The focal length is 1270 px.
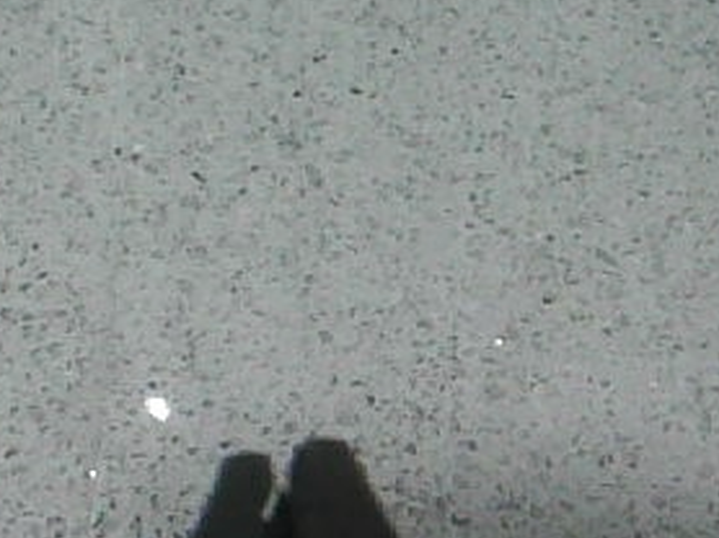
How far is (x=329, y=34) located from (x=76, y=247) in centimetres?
9.2

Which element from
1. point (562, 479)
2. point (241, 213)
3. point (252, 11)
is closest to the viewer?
point (562, 479)

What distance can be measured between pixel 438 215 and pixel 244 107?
0.195ft

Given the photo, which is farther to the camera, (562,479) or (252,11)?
(252,11)

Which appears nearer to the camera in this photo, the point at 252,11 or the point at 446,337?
the point at 446,337

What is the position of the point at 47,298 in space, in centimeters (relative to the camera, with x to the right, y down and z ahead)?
(-7.6, 0.7, 30.9)

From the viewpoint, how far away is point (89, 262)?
0.314m

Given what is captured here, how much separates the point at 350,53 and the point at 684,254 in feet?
0.335

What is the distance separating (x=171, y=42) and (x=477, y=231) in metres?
0.098

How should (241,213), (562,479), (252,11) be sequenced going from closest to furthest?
(562,479) < (241,213) < (252,11)

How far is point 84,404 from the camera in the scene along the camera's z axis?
0.980ft

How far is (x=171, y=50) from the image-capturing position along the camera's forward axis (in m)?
0.342

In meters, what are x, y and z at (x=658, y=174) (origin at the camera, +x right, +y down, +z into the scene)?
(0.078, -0.025, 0.337)

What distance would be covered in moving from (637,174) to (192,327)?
0.402ft

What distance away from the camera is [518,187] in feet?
1.090

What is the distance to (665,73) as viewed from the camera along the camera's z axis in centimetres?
35.1

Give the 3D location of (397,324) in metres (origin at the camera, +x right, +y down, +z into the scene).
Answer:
(0.009, 0.013, 0.313)

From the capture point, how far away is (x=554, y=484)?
0.983 feet

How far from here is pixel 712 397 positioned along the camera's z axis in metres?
0.312

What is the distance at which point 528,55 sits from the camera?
350 millimetres

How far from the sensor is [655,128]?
34.3cm

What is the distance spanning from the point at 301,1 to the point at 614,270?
11.3 centimetres

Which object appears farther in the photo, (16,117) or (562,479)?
(16,117)
